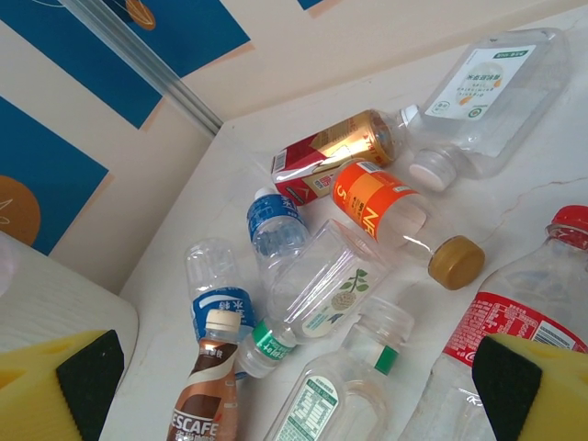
Operator: Using depth, how far is pixel (131, 238) from the red-labelled bottle @ (514, 322) in millimetres?
Robot: 713 millimeters
Operator: Estimate the distance between the camera and the red-labelled bottle @ (514, 322). I need it in millimetres.
Robot: 198 millimeters
Operator: Guess how far pixel (47, 98) is from the lens. I need it in millimetres.
Robot: 643 millimeters
Operator: Pixel (409, 298) and pixel (30, 331): which one is nearer to the camera?
Robot: pixel (409, 298)
Operator: depth from camera for pixel (278, 136)
I need it in millimetres.
Robot: 626 millimeters
Operator: Tell me: pixel (276, 49) or pixel (560, 174), which is nearer the camera?
Robot: pixel (560, 174)
